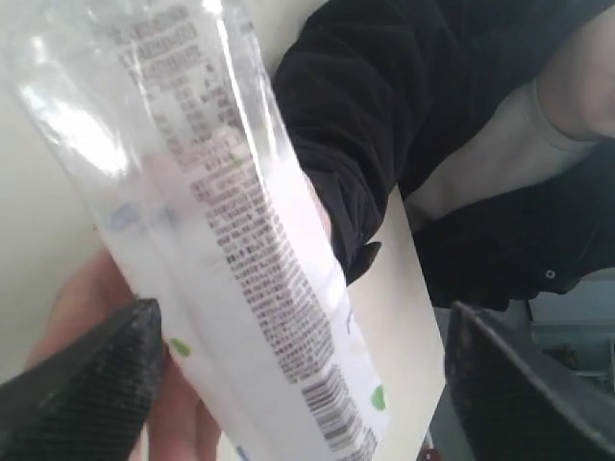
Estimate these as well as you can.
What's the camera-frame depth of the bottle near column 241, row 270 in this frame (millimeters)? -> 113 mm, roughly.
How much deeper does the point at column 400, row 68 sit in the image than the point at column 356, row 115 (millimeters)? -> Looks like 79 mm.
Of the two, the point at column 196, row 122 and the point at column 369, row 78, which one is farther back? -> The point at column 369, row 78, I'd say.
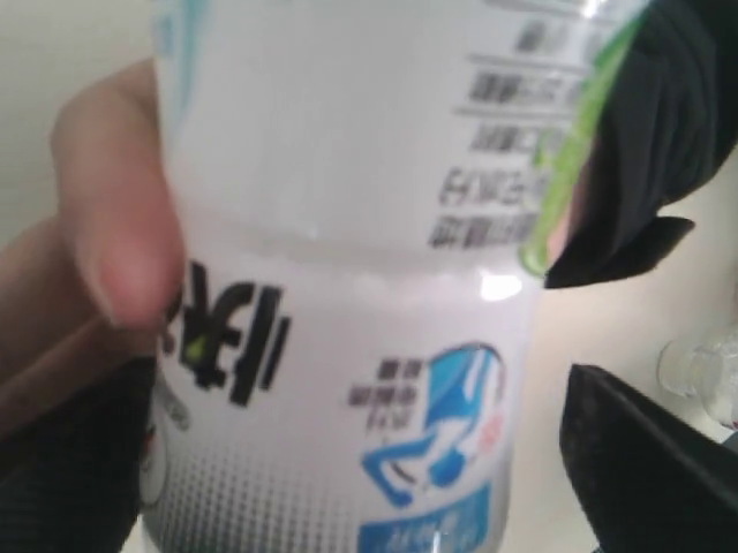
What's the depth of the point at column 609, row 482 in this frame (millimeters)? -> 103 mm, roughly.
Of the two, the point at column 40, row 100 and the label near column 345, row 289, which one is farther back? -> The point at column 40, row 100, I'd say.
